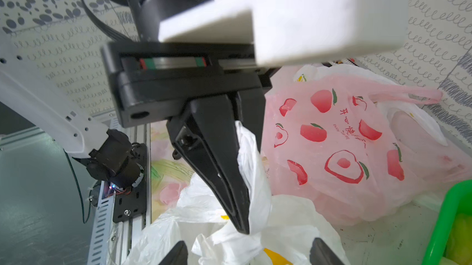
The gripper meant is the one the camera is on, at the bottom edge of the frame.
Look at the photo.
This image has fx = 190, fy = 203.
Say whether the arm needs to shift left or right to align with the pink strawberry bag at (340, 161).

right

How far ahead of the fingertips is the pink strawberry bag at (340, 161), measured along the gripper's pointing direction, in centimeters?

23

